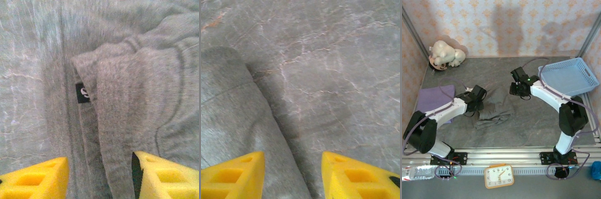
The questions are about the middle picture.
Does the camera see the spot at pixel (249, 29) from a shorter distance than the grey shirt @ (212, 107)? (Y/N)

N

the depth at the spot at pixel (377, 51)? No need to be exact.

7 inches

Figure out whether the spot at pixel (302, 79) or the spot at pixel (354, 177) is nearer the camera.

The spot at pixel (354, 177)

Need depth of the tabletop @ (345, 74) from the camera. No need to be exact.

7 inches

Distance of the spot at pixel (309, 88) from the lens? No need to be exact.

8 inches

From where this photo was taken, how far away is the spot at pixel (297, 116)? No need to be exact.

8 inches

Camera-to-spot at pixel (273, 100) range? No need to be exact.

8 inches

